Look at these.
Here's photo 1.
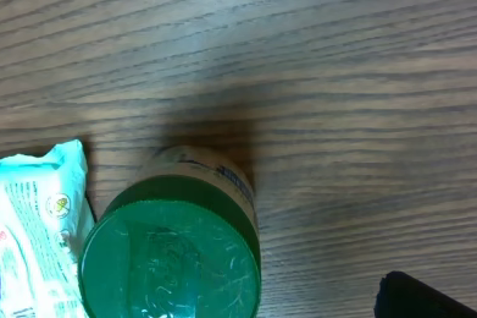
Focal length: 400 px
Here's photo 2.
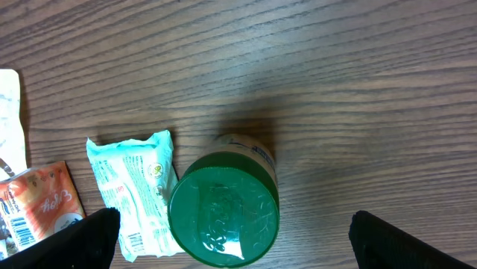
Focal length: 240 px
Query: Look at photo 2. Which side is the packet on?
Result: left
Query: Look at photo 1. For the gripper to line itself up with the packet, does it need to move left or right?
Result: left
